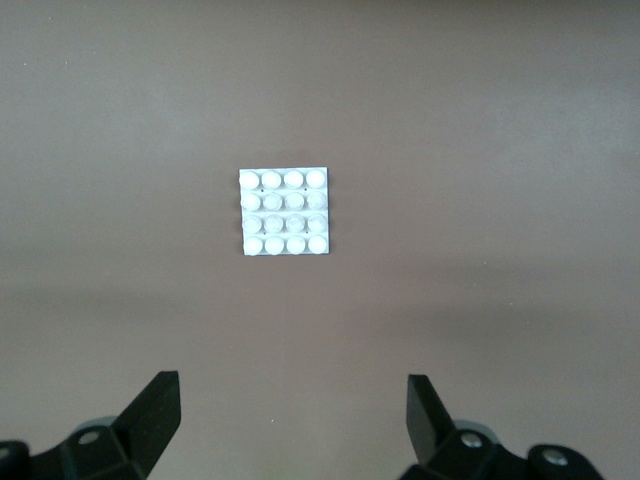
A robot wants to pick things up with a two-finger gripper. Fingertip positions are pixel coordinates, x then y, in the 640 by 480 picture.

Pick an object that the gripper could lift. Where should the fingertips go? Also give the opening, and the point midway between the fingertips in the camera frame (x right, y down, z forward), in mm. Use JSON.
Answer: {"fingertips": [[270, 162], [272, 217]], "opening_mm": 79, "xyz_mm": [-75, -75, 568]}

